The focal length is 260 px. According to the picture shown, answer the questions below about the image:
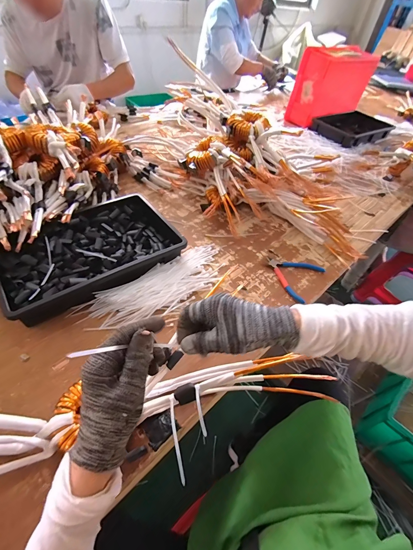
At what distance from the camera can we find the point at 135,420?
243 millimetres

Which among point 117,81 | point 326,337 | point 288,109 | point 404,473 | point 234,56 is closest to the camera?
point 326,337

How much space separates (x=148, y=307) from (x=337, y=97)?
58.60 inches

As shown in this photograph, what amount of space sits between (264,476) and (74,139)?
86.8cm

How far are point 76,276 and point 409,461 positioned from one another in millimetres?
1105

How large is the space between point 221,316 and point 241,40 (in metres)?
1.99

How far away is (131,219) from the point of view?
700mm

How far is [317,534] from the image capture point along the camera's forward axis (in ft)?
1.38

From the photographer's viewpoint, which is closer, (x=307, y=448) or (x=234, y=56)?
(x=307, y=448)

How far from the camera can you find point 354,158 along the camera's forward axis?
1.16 meters

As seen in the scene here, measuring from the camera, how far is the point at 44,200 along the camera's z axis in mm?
638

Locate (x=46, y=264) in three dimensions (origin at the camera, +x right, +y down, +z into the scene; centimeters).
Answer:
(-32.7, -2.1, 54.2)

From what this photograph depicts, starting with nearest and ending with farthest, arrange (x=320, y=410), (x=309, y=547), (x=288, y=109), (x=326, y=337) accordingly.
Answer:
(x=326, y=337), (x=309, y=547), (x=320, y=410), (x=288, y=109)

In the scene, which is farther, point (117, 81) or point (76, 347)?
point (117, 81)

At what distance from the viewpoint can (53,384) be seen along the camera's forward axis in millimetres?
439

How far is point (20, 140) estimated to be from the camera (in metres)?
0.63

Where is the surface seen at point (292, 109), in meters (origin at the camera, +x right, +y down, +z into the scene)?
(0.439, -0.841, 1.348)

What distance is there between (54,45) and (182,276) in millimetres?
1219

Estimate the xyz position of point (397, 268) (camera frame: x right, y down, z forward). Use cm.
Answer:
(97.3, -3.2, 135.1)

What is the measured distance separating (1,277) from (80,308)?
0.510ft

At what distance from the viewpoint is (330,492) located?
48.4 cm

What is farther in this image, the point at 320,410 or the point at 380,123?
the point at 380,123

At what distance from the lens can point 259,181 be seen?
69.7 centimetres
